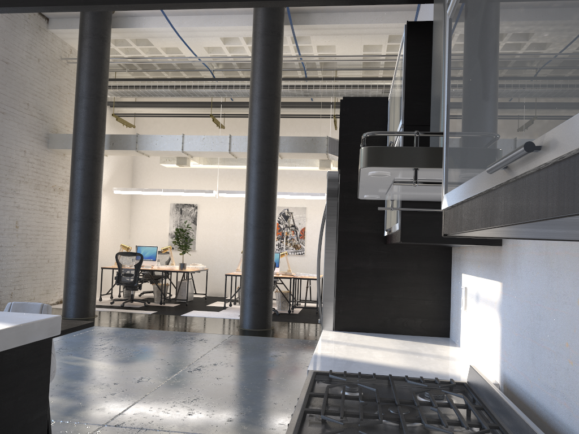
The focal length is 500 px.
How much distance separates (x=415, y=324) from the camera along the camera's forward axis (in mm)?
2693

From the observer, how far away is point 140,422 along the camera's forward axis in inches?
145

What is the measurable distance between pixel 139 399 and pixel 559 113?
14.4 ft

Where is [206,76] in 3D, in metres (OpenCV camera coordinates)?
(-1.92, -3.45, 11.62)

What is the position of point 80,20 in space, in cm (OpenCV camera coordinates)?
(-360, -353, 865)

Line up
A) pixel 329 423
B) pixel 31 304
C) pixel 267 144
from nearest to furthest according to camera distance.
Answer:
1. pixel 329 423
2. pixel 31 304
3. pixel 267 144

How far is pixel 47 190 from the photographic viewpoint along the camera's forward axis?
9.53 metres

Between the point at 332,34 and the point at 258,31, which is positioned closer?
the point at 258,31

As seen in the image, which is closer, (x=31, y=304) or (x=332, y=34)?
(x=31, y=304)

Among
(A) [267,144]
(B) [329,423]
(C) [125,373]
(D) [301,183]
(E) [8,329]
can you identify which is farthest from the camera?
(D) [301,183]

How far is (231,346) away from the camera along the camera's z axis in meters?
6.60

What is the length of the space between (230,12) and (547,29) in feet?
30.2

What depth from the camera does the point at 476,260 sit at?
7.05 ft

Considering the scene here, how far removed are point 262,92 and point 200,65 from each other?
11.4ft

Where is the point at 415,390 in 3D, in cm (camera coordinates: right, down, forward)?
(43, 57, 172)

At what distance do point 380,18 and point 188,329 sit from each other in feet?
20.0

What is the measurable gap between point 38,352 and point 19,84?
25.6ft

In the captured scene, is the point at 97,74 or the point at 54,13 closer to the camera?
the point at 97,74

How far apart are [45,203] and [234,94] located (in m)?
4.43

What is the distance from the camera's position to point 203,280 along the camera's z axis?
1274 cm

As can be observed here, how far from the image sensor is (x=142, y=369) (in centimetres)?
522

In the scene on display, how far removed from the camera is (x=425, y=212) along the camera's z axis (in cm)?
182

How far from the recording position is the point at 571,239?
90cm
